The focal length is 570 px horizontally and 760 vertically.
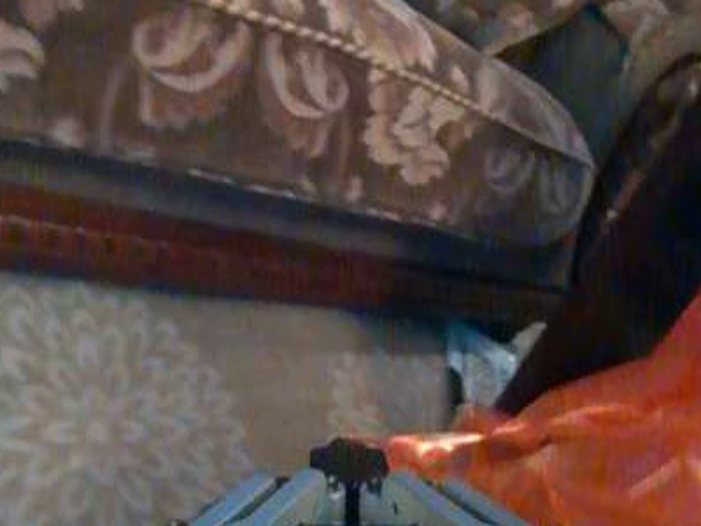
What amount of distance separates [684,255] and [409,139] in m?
0.38

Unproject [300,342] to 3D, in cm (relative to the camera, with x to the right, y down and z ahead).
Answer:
(-9.4, 11.0, 105.5)

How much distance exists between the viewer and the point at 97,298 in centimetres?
85.2

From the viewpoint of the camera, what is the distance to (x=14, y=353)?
721 millimetres

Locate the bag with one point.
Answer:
(451,451)

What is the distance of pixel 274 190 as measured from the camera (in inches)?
30.11

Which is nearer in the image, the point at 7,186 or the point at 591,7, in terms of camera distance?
the point at 7,186

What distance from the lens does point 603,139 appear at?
1.25 metres

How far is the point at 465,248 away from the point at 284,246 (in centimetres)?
41.1

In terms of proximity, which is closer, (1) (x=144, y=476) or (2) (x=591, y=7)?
(1) (x=144, y=476)

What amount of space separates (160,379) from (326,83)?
0.40m

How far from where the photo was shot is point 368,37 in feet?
2.59

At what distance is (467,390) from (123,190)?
803 millimetres

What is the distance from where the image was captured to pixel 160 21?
2.003ft

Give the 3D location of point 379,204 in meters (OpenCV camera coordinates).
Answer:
(0.042, -0.067, 0.875)

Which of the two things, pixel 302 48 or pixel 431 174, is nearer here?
pixel 302 48

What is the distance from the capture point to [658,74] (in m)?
1.22

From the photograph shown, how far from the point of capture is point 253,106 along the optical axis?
704mm
